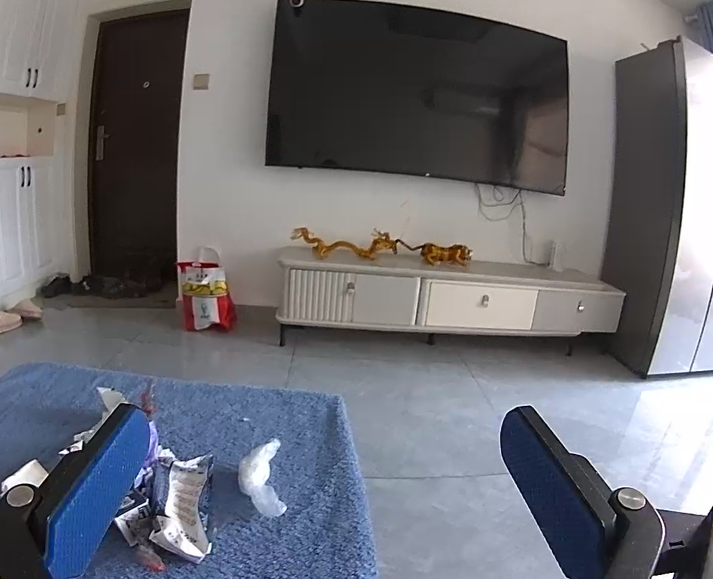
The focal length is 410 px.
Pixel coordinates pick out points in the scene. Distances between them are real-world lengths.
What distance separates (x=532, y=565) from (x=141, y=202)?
9.544ft

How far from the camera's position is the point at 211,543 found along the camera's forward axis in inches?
12.55

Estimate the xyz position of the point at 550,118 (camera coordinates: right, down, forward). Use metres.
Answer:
(1.030, -0.890, 1.870)

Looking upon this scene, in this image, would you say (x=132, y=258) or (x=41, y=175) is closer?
(x=41, y=175)

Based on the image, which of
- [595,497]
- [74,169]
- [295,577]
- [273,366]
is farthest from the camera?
[74,169]

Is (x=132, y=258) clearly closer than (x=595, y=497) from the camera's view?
No

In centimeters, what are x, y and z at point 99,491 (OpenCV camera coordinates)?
(-5.8, 4.7, 7.3)

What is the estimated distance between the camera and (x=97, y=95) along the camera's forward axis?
7.626 ft

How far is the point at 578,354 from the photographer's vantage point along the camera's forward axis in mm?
2005

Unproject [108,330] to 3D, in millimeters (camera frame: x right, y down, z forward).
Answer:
(-1257, 212, 1831)

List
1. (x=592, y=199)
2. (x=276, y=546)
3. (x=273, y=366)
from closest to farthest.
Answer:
(x=276, y=546)
(x=273, y=366)
(x=592, y=199)

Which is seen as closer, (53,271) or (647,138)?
(647,138)

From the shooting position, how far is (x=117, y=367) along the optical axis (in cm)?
150.4

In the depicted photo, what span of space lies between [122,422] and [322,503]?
35.9cm

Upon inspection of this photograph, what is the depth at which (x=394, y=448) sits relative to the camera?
121.2 cm

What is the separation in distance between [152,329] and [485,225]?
1.79 metres

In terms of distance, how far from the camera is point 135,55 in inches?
89.30

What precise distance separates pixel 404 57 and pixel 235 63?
2.769ft

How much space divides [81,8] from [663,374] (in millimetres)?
4347

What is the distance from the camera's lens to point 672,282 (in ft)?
5.10

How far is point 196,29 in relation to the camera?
5.714 ft

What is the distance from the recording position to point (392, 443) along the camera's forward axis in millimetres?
1233

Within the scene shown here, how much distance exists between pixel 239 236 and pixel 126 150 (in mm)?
1300
